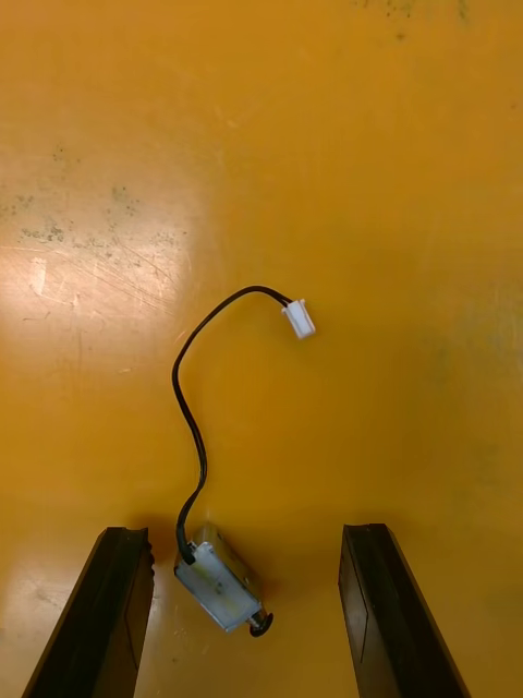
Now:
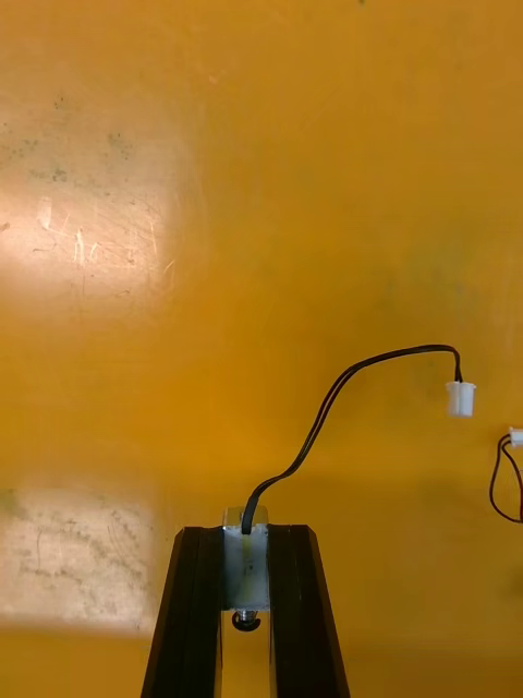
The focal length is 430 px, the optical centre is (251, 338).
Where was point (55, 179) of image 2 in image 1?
[50, 238]
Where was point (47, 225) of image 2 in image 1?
[40, 290]
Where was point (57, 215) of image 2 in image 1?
[51, 279]
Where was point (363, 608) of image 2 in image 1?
out of view
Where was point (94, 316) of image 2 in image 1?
[91, 396]
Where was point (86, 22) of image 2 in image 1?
[91, 67]
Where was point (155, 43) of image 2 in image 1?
[166, 86]
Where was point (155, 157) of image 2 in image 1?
[164, 212]
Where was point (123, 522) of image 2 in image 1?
hidden
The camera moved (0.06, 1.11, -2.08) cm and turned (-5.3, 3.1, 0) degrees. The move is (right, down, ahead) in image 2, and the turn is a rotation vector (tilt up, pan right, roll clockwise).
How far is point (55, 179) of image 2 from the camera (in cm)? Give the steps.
Match in image 1: (50, 238)
Lens distortion: small
With the camera's turn undone = (50, 238) rotated by (5.3, -3.1, 0) degrees = (15, 192)
Parallax in x = 15 - 55 = -40 px
Pixels from centre = 15 - 251 = -236 px
Depth = (focal length * move right - pixels from centre * move ahead) / parallax = (430 * 0.06 - (-236) * (-2.08)) / (-40) = (25.8 - 490.88) / (-40) = -465.08 / (-40) = 11.6 cm
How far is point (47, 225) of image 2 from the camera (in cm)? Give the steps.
Match in image 1: (40, 290)
Lens distortion: small
With the camera's turn undone = (40, 290) rotated by (5.3, -3.1, 0) degrees = (7, 247)
Parallax in x = 7 - 47 = -40 px
Pixels from centre = 7 - 251 = -244 px
Depth = (focal length * move right - pixels from centre * move ahead) / parallax = (430 * 0.06 - (-244) * (-2.08)) / (-40) = (25.8 - 507.52) / (-40) = -481.72 / (-40) = 12.0 cm
